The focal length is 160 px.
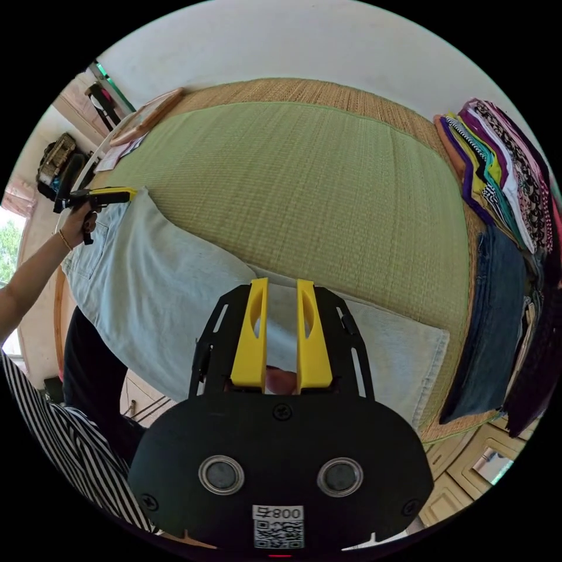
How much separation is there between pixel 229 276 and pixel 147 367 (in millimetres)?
249

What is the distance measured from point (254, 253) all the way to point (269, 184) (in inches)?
5.39

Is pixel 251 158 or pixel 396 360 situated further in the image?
pixel 251 158

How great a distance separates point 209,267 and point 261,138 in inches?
12.45

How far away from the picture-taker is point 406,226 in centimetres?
24.2

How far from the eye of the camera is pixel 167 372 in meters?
0.228

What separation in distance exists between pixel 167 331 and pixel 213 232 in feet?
0.634

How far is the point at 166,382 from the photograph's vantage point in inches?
8.84

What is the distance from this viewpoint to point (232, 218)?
26.3 cm

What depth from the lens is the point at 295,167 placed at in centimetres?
26.8

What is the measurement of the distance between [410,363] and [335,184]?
34.3 centimetres

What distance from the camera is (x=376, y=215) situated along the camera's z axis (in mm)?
248

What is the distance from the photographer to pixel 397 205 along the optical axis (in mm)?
247

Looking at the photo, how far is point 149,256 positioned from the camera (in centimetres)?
24.5

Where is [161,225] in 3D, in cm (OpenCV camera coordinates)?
(-23.8, -12.0, 26.1)

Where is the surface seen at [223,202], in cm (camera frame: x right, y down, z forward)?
(-10.6, -15.1, 26.8)

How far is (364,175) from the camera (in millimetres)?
259

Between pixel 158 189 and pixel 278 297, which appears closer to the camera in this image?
pixel 278 297

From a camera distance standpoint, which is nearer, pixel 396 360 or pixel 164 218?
pixel 396 360

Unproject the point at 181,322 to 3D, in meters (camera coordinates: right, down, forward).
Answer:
(-0.167, 0.063, 0.240)

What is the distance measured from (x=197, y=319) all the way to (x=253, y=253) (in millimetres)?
140
